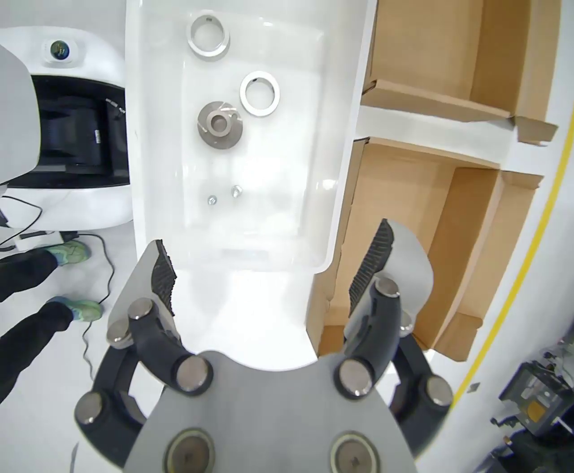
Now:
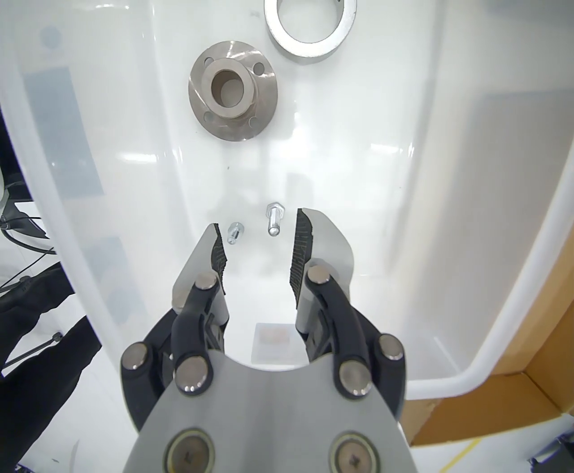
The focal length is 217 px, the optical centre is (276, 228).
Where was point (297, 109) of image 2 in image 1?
[252, 137]
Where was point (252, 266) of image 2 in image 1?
[220, 225]
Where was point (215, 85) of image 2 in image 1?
[213, 121]
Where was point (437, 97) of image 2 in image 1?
[320, 140]
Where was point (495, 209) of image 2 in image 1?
[343, 191]
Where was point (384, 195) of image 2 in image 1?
[297, 186]
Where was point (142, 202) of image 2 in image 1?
[156, 178]
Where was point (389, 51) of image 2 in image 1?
[297, 116]
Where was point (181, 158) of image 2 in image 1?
[185, 155]
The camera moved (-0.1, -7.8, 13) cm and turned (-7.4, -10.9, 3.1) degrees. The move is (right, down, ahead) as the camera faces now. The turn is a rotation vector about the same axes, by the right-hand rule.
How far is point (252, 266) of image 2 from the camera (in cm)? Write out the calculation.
In image 1: (220, 225)
Lens distortion: small
Without the rotation = (220, 225) rotated by (7.4, 10.9, -3.1) degrees = (261, 199)
Parallax in y = 199 - 266 = -67 px
Pixels from centre = 199 - 228 = -29 px
Depth = (focal length * move down - pixels from centre * move ahead) / parallax = (217 * (-7.8) - (-29) * 13) / (-67) = (-1692.6 - (-377)) / (-67) = -1315.6 / (-67) = 19.6 cm
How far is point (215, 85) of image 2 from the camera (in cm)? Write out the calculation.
In image 1: (213, 121)
Lens distortion: small
Without the rotation = (213, 121) rotated by (7.4, 10.9, -3.1) degrees = (246, 92)
Parallax in x = 246 - 215 = 31 px
Pixels from centre = 246 - 276 = -30 px
Depth = (focal length * move right - pixels from centre * move ahead) / parallax = (217 * (-0.1) - (-30) * 13) / 31 = (-21.7 - (-390)) / 31 = 368.3 / 31 = 11.9 cm
